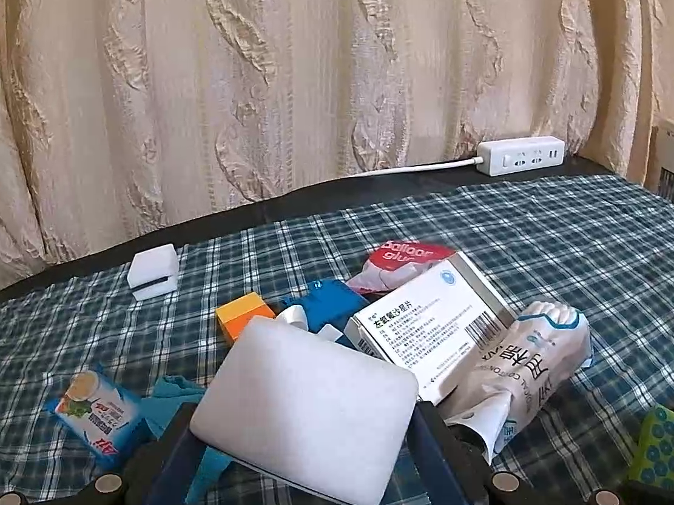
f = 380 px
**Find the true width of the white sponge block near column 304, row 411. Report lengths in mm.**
roughly 58 mm

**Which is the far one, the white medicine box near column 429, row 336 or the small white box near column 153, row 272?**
The small white box is the more distant one.

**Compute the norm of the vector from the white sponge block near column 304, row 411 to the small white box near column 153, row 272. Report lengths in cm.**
About 27.3 cm, straight-line.

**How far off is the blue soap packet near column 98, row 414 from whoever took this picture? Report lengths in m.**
Depth: 0.199 m.

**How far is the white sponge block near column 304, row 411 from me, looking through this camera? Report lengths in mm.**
Somewhere near 103 mm.

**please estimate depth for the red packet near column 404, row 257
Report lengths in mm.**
Approximately 284 mm.

